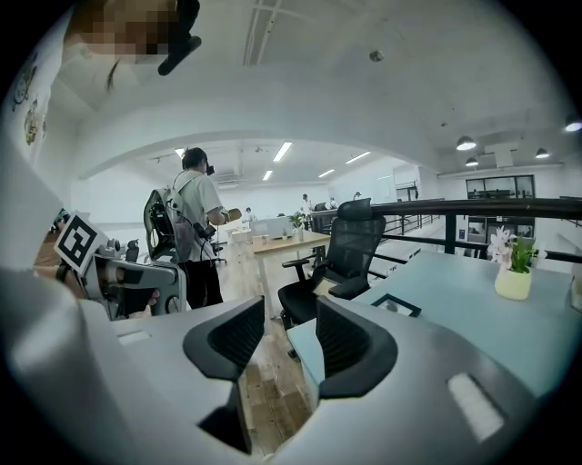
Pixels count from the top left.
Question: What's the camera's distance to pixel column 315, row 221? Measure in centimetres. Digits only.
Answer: 187.5

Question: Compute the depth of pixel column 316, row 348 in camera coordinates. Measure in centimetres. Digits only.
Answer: 22.6

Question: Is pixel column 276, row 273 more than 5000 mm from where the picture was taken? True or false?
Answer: false

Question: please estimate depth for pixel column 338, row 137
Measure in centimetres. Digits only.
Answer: 186.6

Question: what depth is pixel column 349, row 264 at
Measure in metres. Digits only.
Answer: 0.938

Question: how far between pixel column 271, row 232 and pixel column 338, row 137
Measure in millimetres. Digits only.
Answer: 1814

